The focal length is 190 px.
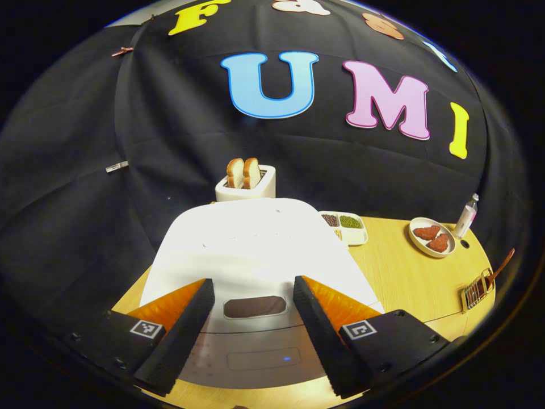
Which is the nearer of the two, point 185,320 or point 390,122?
point 185,320

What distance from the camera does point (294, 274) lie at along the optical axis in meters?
0.183

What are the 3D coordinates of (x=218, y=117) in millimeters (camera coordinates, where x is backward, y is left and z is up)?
(-559, 184, 353)

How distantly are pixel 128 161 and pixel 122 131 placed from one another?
15.7 centimetres

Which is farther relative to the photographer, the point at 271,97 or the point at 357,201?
the point at 357,201

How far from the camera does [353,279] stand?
16.7cm

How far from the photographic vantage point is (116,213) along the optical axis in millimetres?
567

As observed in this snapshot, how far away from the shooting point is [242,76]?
454 millimetres

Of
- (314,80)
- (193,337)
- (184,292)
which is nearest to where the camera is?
(193,337)

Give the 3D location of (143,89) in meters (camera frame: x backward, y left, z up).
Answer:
(-0.449, 0.504, 0.547)

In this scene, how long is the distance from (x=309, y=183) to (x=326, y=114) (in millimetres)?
282

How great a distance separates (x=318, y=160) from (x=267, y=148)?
0.180 meters

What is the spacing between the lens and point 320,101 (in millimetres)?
482

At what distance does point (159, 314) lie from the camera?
0.077 meters

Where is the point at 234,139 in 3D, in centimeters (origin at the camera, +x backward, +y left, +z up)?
(-60.2, 13.2, 26.5)

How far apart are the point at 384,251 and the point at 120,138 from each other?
106.0 cm

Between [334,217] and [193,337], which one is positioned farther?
[334,217]

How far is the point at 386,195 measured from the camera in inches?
23.50

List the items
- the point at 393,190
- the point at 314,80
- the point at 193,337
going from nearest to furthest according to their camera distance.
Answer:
the point at 193,337, the point at 314,80, the point at 393,190

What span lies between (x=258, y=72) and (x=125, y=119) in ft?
1.892

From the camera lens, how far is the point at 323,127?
0.531 metres

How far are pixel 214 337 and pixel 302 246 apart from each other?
6.23 inches

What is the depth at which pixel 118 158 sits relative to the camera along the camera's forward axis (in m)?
0.544
